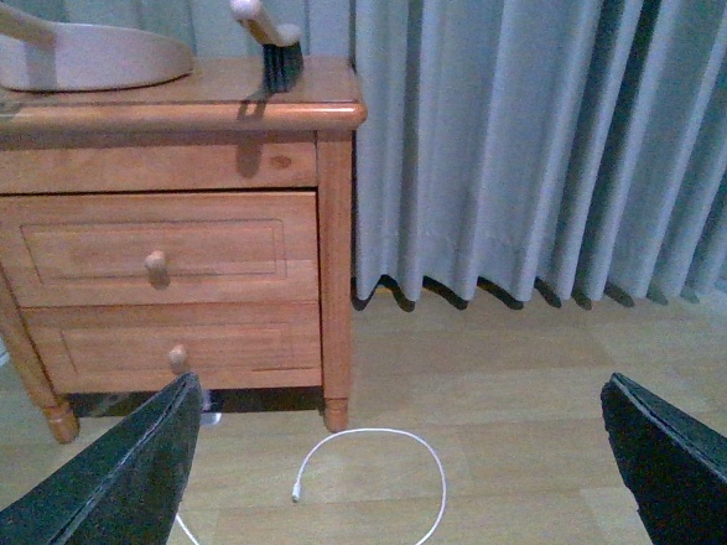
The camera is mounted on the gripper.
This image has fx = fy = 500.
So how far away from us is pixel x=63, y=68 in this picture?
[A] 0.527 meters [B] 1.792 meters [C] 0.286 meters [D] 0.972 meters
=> [A] 0.527 meters
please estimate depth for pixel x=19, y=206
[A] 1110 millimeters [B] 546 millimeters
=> [B] 546 millimeters
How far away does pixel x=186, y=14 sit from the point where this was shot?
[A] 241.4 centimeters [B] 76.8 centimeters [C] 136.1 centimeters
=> [B] 76.8 centimeters
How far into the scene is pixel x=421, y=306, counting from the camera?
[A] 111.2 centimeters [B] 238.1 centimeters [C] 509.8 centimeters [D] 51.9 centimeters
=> [A] 111.2 centimeters
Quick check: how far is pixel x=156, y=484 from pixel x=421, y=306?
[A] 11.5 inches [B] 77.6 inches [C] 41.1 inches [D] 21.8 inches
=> [C] 41.1 inches
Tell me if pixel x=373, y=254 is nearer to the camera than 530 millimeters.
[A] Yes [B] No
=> [B] No
